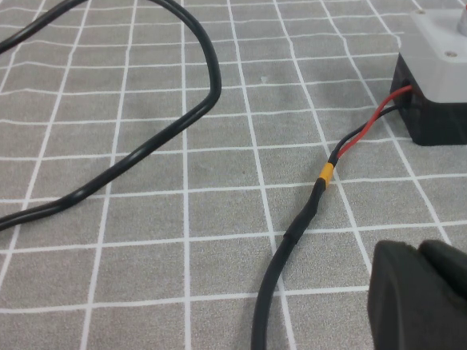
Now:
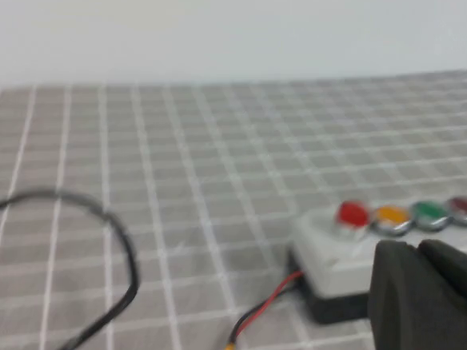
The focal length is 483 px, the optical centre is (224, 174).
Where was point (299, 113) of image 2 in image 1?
out of view
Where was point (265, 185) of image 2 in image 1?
[366, 25]
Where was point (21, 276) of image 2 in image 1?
[91, 98]
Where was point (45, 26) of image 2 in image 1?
out of view
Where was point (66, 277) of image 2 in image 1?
[139, 102]
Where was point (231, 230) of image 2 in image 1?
[324, 67]
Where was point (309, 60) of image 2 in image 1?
out of view
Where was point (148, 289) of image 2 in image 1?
[227, 117]
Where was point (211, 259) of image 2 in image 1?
[300, 93]
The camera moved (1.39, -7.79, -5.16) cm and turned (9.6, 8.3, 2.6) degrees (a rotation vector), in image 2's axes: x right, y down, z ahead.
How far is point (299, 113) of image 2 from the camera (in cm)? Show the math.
Match in image 1: out of view, so can't triangulate
Depth by eye ~ 70.7 cm
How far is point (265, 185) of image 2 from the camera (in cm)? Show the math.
Match in image 1: (366, 25)
Lens distortion: small
Corrected for the turn = (366, 25) rotated by (-9.6, -8.3, -2.6) degrees = (284, 109)
Shift in y = 109 - 185 = -76 px
Pixels from centre = 109 - 174 = -65 px
Depth = (focal length * move down - pixels from centre * move ahead) / shift = (483 * (-7.79) - (-65) * (-5.16)) / (-76) = (-3762.57 - 335.4) / (-76) = -4097.97 / (-76) = 53.9 cm
